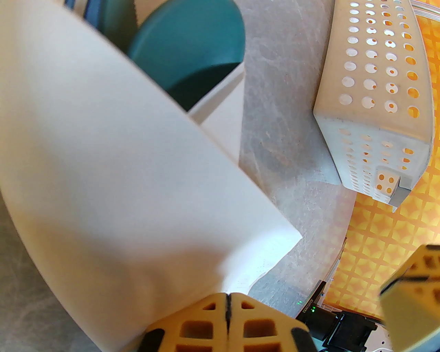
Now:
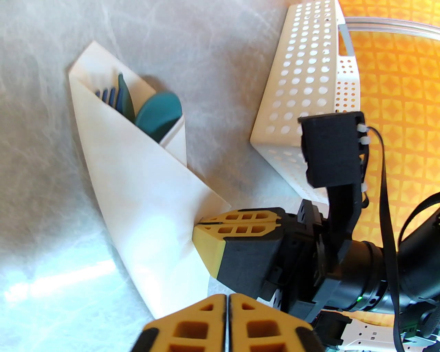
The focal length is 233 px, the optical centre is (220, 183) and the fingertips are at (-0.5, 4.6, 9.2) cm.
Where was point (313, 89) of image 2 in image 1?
[397, 55]
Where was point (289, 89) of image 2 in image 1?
[366, 50]
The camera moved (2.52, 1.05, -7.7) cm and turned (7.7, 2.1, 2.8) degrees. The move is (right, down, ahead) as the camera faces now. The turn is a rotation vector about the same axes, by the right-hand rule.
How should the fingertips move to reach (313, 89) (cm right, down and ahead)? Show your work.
Match in image 1: (397, 55)
Lens distortion: too large to triangulate
Depth by eye ≈ 19.0 cm
Right of the camera ≈ 8.7 cm
Down from the camera ≈ -8.9 cm
From the fingertips = (right, down, depth) - fingertips = (8.7, -8.9, 19.0) - (-0.5, 4.6, 9.2) = (9.2, -13.5, 9.8) cm
Between the fingers? no
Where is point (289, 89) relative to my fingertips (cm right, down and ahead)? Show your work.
Match in image 1: (366, 50)
Lens distortion: too large to triangulate
Depth by eye ≈ 20.7 cm
Right of the camera ≈ 6.9 cm
Down from the camera ≈ -9.3 cm
From the fingertips = (right, down, depth) - fingertips = (6.9, -9.3, 20.7) - (-0.5, 4.6, 9.2) = (7.4, -13.9, 11.5) cm
Between the fingers? no
